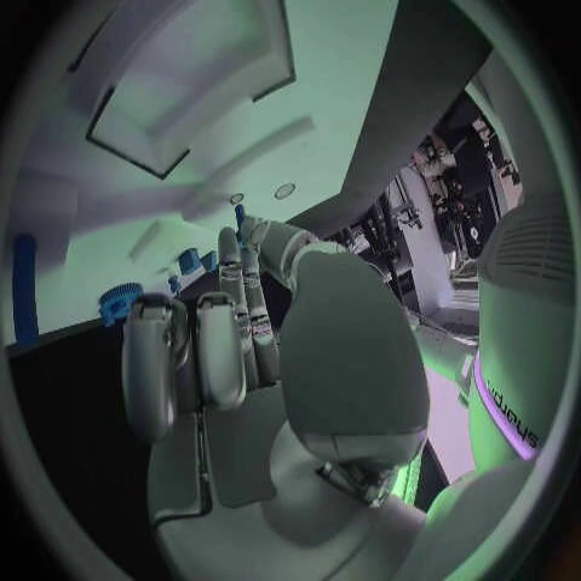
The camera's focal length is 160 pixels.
nearer the camera? the spot at pixel 390,263 or the spot at pixel 352,236
Answer:
The spot at pixel 390,263
nearer the camera? the spot at pixel 148,230 or the spot at pixel 334,203
Answer:
The spot at pixel 148,230
depth of the spot at pixel 229,194
Answer in millimeters. Don't use digits.
Answer:
One hundred fifteen millimetres
how far between the spot at pixel 390,263 and the spot at pixel 229,194
Answer in millimeters. Don't use digits.
Answer:
Six hundred thirty millimetres
Depth estimate for the spot at pixel 151,245, please. Answer in millimeters. Don't use digits.
Answer:
One hundred fifteen millimetres
How far apart are the spot at pixel 334,203 and the spot at pixel 352,236 in real space, point to point? Answer in millimeters. Don't use digits.
Answer:
One thousand eighty-two millimetres
Checking: how far is the spot at pixel 379,139 from my camera right now? Answer in millimeters. Don't use digits.
Answer:
One hundred thirty-three millimetres
